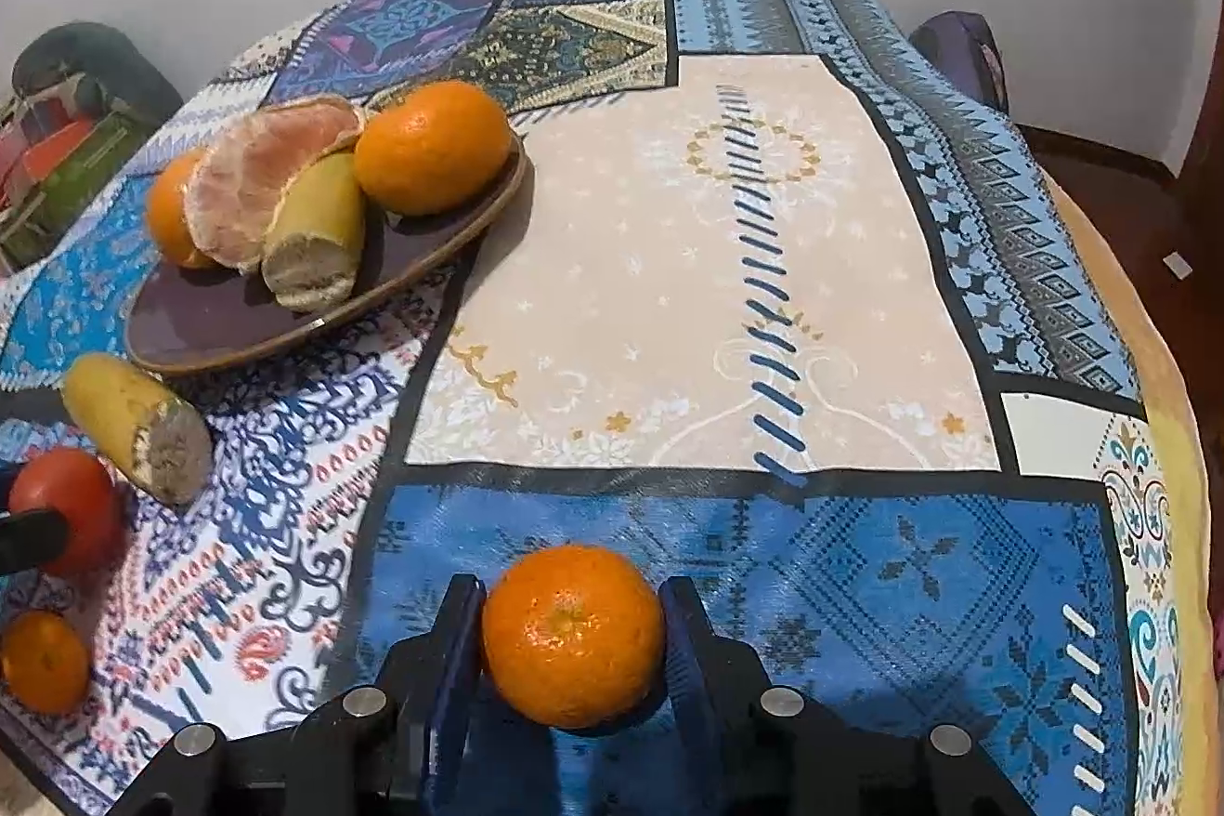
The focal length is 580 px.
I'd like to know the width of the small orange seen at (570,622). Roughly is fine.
3 cm
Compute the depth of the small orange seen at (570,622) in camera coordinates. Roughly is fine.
10 cm
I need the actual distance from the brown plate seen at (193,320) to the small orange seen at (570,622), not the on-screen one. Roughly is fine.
22 cm
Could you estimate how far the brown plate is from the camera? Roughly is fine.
21 cm
